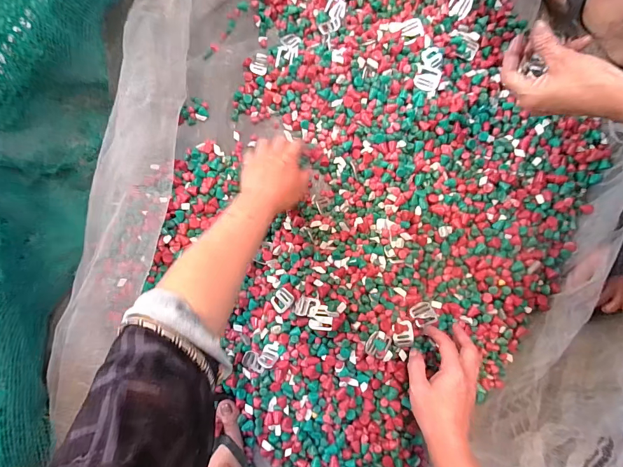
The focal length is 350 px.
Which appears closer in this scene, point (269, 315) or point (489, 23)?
point (269, 315)

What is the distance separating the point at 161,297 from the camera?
0.923ft

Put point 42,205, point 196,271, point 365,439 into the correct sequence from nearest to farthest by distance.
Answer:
point 196,271
point 365,439
point 42,205

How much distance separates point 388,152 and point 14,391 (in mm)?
568

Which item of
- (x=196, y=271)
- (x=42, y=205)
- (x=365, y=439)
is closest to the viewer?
(x=196, y=271)

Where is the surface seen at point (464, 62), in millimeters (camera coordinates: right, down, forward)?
(235, -262, 565)

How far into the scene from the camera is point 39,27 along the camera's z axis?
0.54 metres

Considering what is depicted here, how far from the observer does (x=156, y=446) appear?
0.591 feet

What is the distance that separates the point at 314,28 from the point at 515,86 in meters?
0.33

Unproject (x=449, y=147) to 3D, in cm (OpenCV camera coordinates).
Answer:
(20.2, -12.5, 53.4)

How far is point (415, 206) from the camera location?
0.51 metres

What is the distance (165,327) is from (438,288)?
0.38 metres

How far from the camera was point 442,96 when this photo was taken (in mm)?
540

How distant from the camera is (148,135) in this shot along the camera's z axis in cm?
46.7

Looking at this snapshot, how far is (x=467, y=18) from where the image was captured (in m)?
0.57

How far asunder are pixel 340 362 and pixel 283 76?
432 mm

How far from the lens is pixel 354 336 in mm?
463

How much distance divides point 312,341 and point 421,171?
289 mm

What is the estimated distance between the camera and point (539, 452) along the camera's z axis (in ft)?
1.26

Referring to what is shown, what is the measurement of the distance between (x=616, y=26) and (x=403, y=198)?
37.5 cm

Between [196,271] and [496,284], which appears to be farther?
[496,284]

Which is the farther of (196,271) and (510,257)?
(510,257)

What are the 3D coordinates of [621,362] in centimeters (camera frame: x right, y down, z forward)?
(41.6, 17.4, 47.8)
